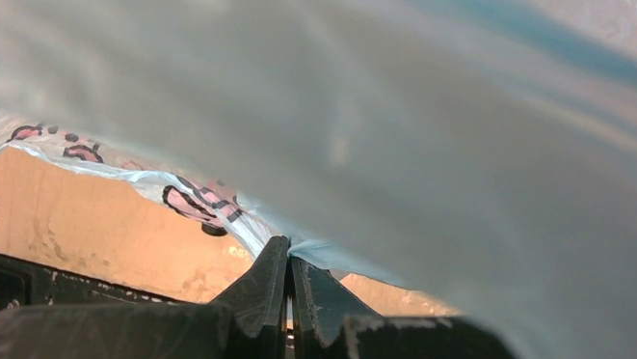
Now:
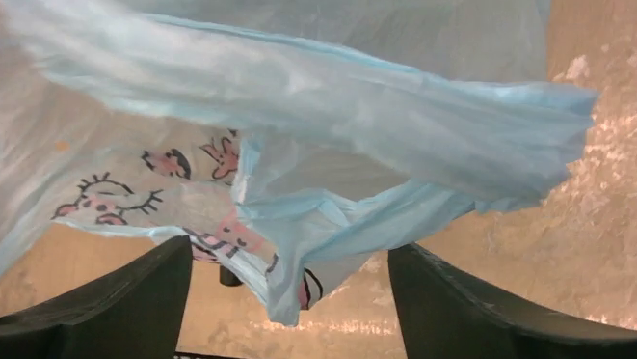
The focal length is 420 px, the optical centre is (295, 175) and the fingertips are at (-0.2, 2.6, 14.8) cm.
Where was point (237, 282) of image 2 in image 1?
[222, 233]
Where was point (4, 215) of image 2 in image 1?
out of view
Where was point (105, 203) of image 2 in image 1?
[75, 133]
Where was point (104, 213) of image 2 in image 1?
[75, 144]
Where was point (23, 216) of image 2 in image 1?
out of view
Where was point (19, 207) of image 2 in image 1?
out of view
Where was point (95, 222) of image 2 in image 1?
[63, 154]
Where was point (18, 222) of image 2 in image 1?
out of view
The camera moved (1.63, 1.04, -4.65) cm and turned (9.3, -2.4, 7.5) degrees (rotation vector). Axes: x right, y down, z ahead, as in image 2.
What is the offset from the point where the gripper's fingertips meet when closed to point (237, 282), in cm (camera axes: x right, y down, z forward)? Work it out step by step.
In image 1: (222, 233)
Lens distortion: small
Without the rotation = (222, 233) rotated by (-9.3, 2.4, -7.5) degrees = (251, 312)
Parallax in y = 312 − 282 = 30 px
Pixels from centre = 312 − 175 = 137 px
Depth = (focal length × move down − pixels from centre × move ahead) / parallax = (420 × 1.04 − 137 × (-4.65)) / 30 = (436.8 − (-637.05)) / 30 = 1073.85 / 30 = 35.8 cm
Right of the camera = (x − centre x) × depth / focal length = (237 − 295) × 35.8 / 420 = -4.9 cm
Down from the camera = (y − centre y) × depth / focal length = (282 − 175) × 35.8 / 420 = 9.1 cm
From the fingertips = (right, down, depth) − fingertips = (-4.9, 9.1, 35.8) − (-0.2, 2.6, 14.8) = (-4.7, 6.5, 21.0) cm
Would closing now pinch that exact spot? no
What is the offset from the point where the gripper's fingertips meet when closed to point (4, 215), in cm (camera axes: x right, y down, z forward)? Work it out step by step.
In image 1: out of view, so can't triangulate
Depth by eye ≈ 27.3 cm
Right of the camera ≈ -19.2 cm
Down from the camera ≈ 2.6 cm
From the fingertips = (right, down, depth) − fingertips = (-19.2, 2.6, 27.3) − (-0.2, 2.6, 14.8) = (-19.0, 0.0, 12.5) cm
Would closing now pinch that exact spot? no
